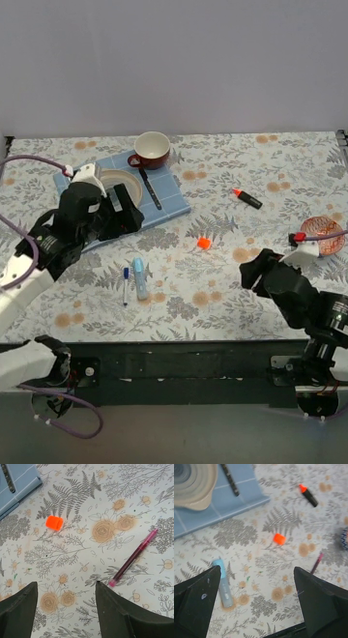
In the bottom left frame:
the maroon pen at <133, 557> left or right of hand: Right
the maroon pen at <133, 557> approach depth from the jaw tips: 9.6 centimetres
